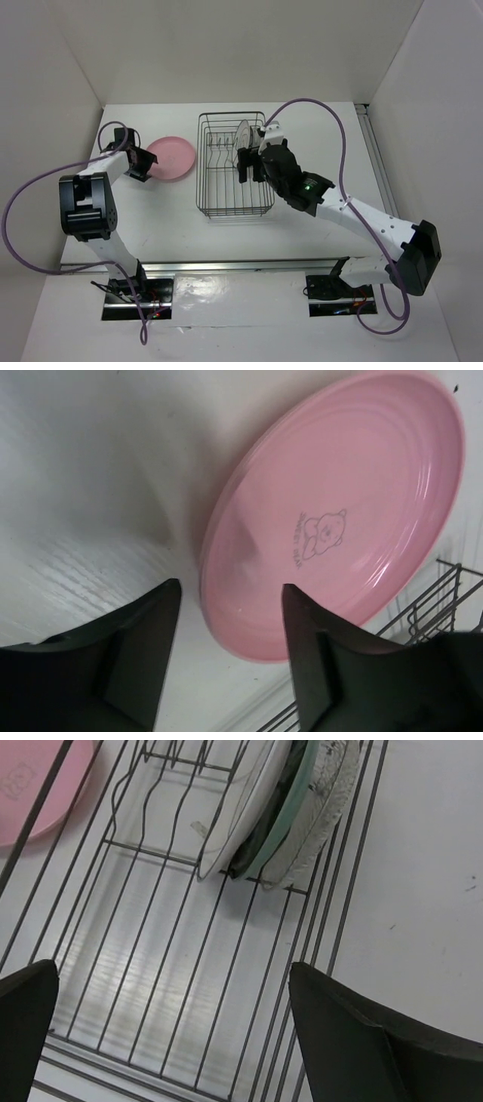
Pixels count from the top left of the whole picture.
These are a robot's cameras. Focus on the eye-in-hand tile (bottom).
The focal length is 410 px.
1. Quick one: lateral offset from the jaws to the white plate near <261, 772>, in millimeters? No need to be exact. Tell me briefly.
Probably 50 mm to the right.
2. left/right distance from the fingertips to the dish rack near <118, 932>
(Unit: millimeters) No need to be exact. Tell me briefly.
64 mm to the left, approximately.
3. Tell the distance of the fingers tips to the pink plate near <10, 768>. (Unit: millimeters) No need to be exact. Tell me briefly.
My estimate: 427 mm.
